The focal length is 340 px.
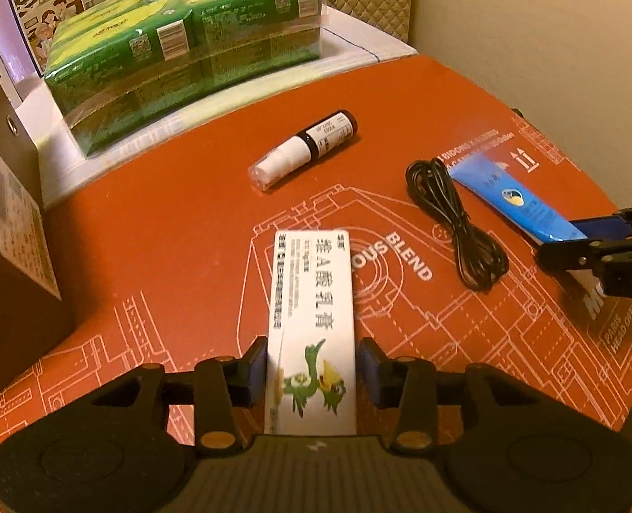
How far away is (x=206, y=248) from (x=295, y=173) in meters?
0.083

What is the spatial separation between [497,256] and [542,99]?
73.5 centimetres

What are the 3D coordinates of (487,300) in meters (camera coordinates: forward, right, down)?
(0.184, 0.104, 0.026)

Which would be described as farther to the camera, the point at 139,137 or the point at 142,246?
the point at 139,137

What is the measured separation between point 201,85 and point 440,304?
273 millimetres

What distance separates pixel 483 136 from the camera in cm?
26.4

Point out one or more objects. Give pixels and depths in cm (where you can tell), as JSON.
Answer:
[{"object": "brown carton", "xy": [3, 229]}, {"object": "coiled black cable", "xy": [457, 229]}, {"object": "small spray bottle", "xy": [304, 146], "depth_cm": 22.2}]

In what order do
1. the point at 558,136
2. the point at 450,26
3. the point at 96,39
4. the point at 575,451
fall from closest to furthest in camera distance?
the point at 575,451, the point at 96,39, the point at 558,136, the point at 450,26

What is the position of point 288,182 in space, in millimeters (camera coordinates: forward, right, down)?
(230, -20, -52)

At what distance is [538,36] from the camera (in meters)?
0.518

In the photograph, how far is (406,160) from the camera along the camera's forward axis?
243 millimetres

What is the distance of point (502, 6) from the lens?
539mm

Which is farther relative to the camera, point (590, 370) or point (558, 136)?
point (558, 136)

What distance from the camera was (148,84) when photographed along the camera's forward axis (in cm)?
23.3

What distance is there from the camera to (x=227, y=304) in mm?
184

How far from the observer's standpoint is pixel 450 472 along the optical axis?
48 mm

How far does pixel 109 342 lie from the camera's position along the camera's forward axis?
16.8 centimetres

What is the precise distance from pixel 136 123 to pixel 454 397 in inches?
12.33
